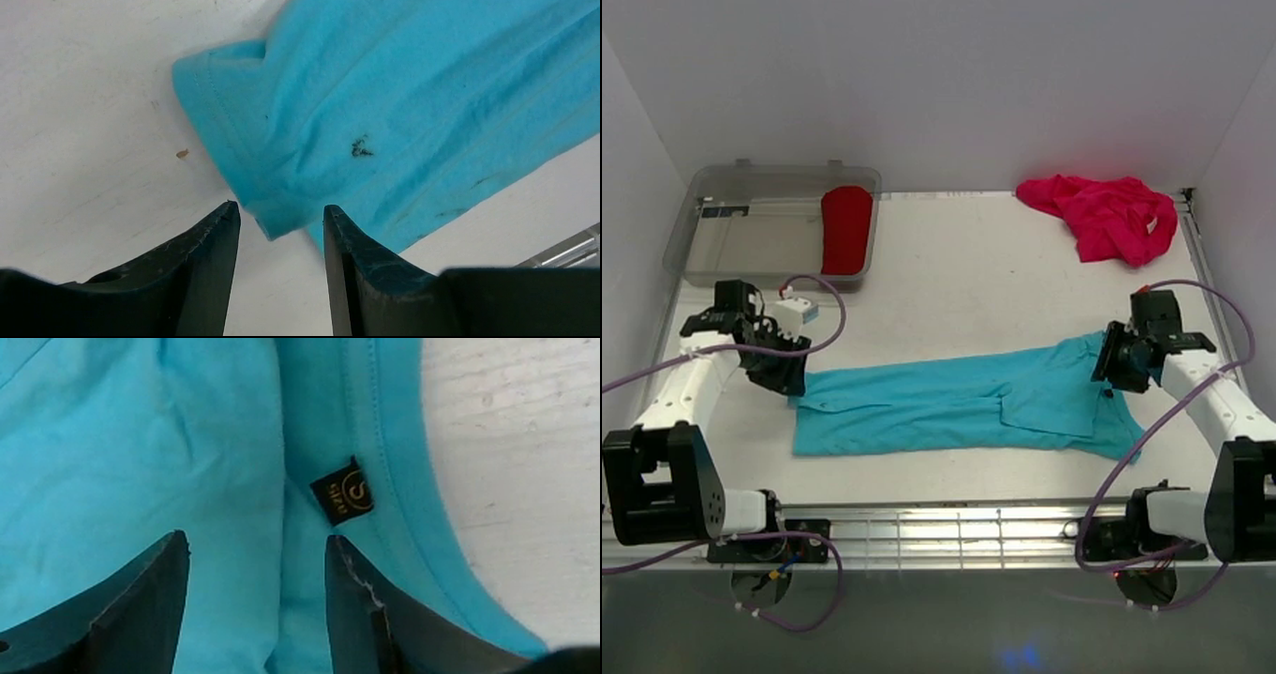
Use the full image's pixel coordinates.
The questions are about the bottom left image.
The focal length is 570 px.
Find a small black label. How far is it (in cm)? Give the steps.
Pixel: (343, 490)
Edges: (320, 504), (366, 482)
Apparent size = sqrt((366 - 320)^2 + (504 - 482)^2) = 51 px
Actual size: about 1.6 cm
Distance from the camera = focal length * actual size / apparent size = 570 * 1.6 / 51 = 17.9 cm
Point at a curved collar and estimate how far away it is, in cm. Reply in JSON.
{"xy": [394, 389], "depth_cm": 16.8}
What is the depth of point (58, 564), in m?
0.198
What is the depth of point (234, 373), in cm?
15.4
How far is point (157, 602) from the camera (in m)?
0.112
